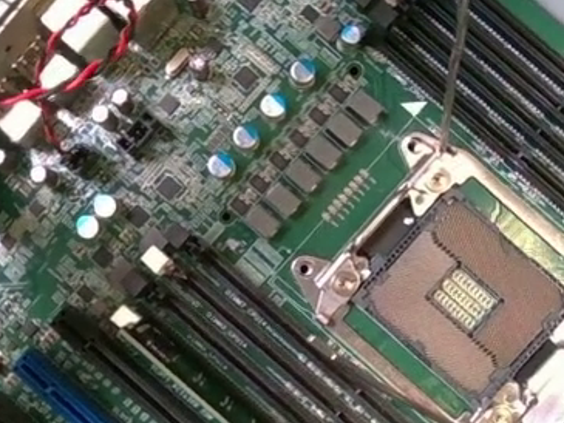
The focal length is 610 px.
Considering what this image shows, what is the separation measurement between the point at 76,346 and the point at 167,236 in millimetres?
50

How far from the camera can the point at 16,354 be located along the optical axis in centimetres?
20.8

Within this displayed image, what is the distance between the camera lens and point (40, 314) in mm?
209

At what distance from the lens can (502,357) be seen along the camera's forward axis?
20.9 centimetres

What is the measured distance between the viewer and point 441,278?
0.211m

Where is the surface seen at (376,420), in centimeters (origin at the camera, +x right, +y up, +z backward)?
(3.2, -7.3, -20.8)

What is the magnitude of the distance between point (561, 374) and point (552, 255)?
0.040 meters

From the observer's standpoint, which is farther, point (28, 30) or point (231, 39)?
point (231, 39)

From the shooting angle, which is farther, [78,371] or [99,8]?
[78,371]

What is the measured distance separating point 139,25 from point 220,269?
0.271 feet

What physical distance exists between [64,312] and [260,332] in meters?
0.067

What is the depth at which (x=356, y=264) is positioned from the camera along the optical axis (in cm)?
20.8

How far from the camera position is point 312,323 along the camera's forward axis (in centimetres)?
21.0

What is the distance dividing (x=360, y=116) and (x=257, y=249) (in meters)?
0.057

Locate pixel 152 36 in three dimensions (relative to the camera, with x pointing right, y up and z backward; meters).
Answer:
(-0.044, 0.059, -0.209)

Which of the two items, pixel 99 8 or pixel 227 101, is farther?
pixel 227 101

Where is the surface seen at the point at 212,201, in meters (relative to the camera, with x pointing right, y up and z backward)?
(-0.024, 0.003, -0.212)

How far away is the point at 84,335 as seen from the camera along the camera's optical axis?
0.198 metres

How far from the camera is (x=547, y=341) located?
212mm

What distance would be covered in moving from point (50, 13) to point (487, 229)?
0.518ft

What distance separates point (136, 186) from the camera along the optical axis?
0.212 m
